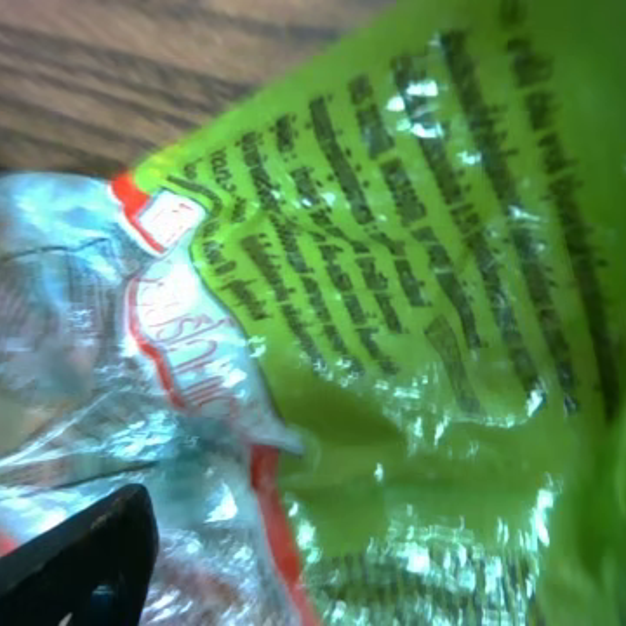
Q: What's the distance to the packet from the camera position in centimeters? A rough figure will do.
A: about 10 cm
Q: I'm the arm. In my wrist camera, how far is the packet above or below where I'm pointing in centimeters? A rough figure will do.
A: up 3 cm
